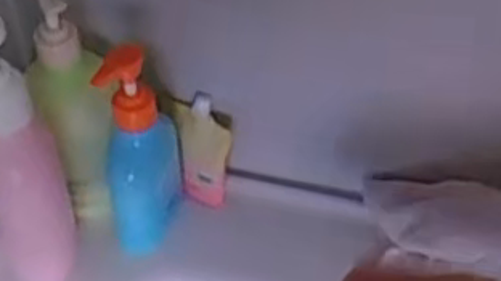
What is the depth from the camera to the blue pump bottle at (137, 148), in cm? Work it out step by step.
Edge pixels: (123, 43), (154, 250)
Physical span across the line of sight ≈ 15.0 cm
Span in the image = √((154 - 123)² + (250 - 43)²) = 209 px
Focal length ≈ 910 px
Depth = focal length · physical span / span in the image = 910 · 15.0 / 209 = 65.3 cm
